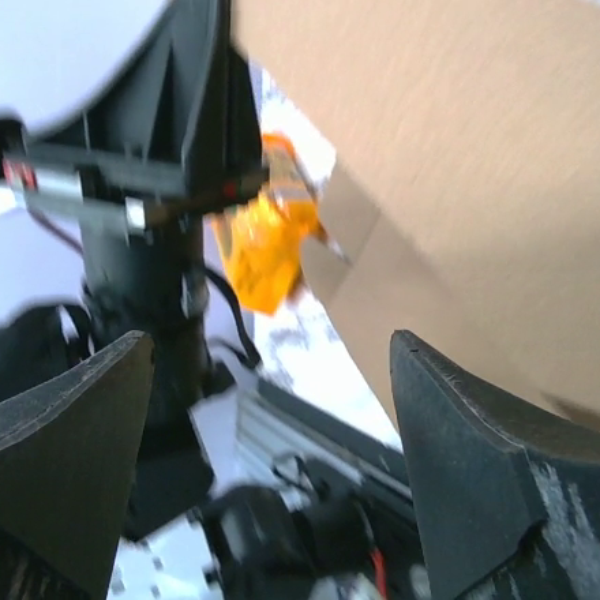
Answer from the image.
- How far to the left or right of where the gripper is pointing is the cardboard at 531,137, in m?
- right by 0.058m
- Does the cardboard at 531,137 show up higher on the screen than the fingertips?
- yes
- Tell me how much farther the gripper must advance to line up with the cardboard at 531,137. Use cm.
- 1.6cm
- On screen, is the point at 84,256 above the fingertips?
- yes
